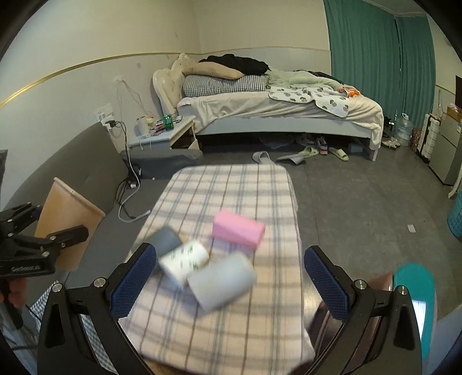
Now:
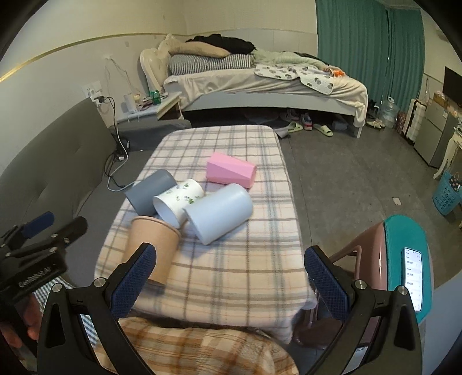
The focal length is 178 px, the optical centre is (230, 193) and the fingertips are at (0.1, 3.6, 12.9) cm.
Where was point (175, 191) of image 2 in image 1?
[179, 256]
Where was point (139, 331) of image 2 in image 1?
out of view
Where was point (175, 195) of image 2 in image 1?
[178, 261]
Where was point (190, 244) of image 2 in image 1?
[194, 304]
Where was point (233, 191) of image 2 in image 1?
[237, 264]
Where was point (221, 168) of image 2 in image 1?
[227, 230]
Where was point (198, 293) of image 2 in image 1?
[199, 351]
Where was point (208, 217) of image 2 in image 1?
[210, 290]
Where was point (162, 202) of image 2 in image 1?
[166, 267]
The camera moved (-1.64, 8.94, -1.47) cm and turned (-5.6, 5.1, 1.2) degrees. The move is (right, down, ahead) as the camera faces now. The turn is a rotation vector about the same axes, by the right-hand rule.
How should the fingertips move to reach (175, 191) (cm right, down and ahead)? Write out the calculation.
Same point in image 1: (179, 256)
Lens distortion: too large to triangulate
Estimated depth ~ 30.8 cm
Right of the camera ~ -9.8 cm
Down from the camera ~ -0.3 cm
Offset = (right, down, depth) - fingertips = (-9.8, -0.3, 30.8) - (0.1, 3.6, 12.9) = (-9.9, -3.9, 17.9) cm
Would closing now pinch that exact spot? no
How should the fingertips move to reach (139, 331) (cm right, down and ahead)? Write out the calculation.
Same point in image 1: out of view, so can't triangulate
Estimated depth ~ 17.6 cm
Right of the camera ~ -13.5 cm
Down from the camera ~ 20.4 cm
Offset = (right, down, depth) - fingertips = (-13.5, 20.4, 17.6) - (0.1, 3.6, 12.9) = (-13.6, 16.8, 4.7) cm
Would closing now pinch that exact spot? no
